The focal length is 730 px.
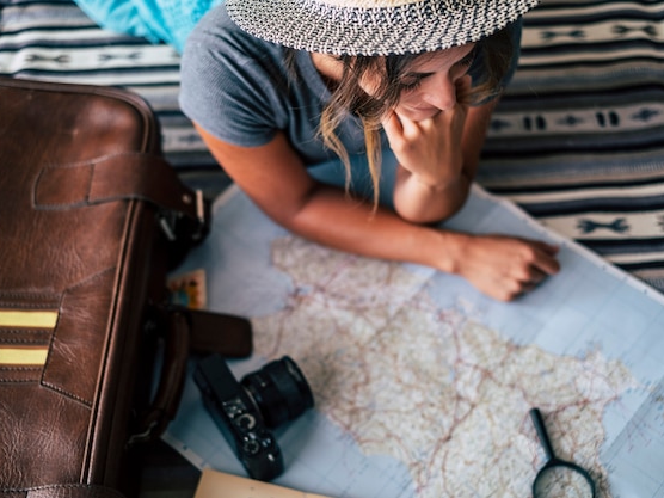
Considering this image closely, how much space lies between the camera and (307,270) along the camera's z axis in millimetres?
1209

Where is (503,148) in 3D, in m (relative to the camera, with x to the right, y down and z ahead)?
(0.31, -0.18, 1.33)

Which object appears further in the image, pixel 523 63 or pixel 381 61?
pixel 523 63

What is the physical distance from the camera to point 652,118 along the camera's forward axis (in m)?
1.34

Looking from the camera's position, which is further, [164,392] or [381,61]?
[164,392]

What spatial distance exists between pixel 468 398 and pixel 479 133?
41 cm

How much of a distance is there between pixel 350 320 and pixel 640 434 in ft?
1.48

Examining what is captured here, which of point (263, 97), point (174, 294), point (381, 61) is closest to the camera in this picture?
point (381, 61)

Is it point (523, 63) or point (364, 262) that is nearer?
point (364, 262)

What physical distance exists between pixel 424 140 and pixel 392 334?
1.05ft

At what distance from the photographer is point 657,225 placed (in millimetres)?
1232

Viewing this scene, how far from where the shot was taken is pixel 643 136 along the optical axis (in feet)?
4.33

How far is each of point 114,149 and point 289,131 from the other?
0.25m

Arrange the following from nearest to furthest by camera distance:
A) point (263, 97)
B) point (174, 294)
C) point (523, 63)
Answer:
point (263, 97) → point (174, 294) → point (523, 63)

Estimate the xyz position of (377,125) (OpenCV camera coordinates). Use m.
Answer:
(0.06, -0.15, 0.89)

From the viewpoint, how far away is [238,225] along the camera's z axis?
126 cm

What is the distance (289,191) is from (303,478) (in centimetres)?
43

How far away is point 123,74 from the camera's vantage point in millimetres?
1440

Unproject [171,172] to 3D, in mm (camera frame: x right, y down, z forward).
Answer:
(-234, -111, 1066)

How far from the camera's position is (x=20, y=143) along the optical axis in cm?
102

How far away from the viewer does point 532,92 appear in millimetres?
1392

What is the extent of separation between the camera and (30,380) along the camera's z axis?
0.87 meters

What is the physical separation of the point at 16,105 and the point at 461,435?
31.2 inches
